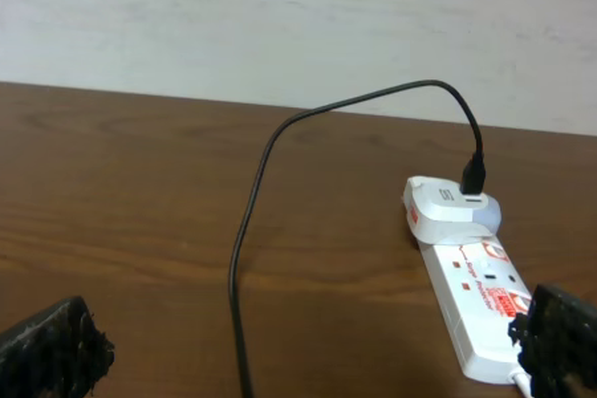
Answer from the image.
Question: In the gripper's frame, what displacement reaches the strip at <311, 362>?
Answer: right: 0.006m / down: 0.147m / forward: 0.123m

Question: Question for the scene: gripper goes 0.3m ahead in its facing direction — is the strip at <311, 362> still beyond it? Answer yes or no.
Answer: no

